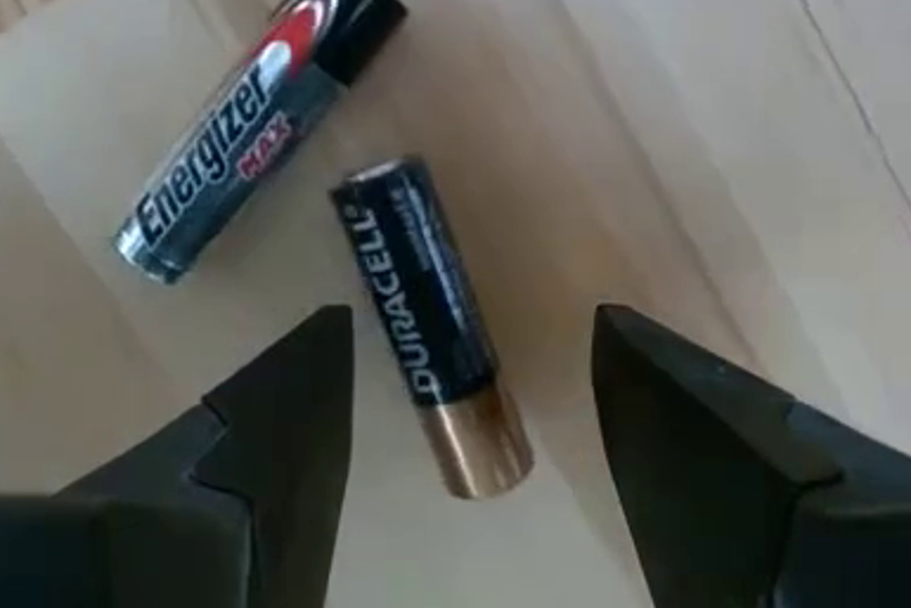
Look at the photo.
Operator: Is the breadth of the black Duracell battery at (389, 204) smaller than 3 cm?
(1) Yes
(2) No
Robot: 1
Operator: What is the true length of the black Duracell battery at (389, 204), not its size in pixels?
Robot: 5 cm.
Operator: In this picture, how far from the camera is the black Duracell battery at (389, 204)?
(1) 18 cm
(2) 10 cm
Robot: 2
